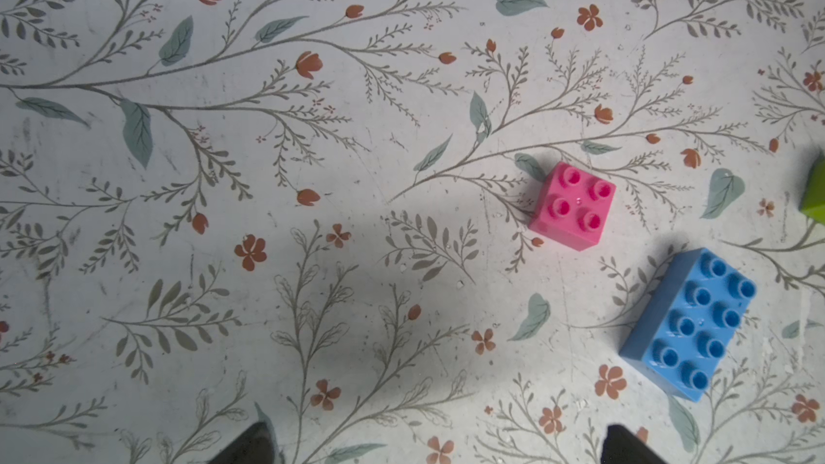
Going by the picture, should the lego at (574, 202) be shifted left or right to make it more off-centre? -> right
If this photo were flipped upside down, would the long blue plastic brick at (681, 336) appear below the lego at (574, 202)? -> no
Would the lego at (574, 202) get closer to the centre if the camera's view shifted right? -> yes
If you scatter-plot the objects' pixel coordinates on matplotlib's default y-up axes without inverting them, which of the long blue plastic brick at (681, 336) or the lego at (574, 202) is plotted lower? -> the lego
